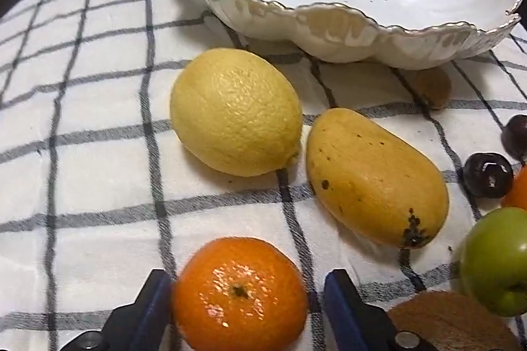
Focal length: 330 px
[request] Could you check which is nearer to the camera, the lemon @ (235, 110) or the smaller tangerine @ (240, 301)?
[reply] I'd say the smaller tangerine.
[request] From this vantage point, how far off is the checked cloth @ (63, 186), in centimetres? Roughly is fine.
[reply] The checked cloth @ (63, 186) sits about 16 cm away.
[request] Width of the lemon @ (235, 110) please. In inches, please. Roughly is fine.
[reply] About 2 in across.
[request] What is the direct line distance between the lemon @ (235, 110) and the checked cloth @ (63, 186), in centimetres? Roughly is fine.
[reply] Around 10 cm.
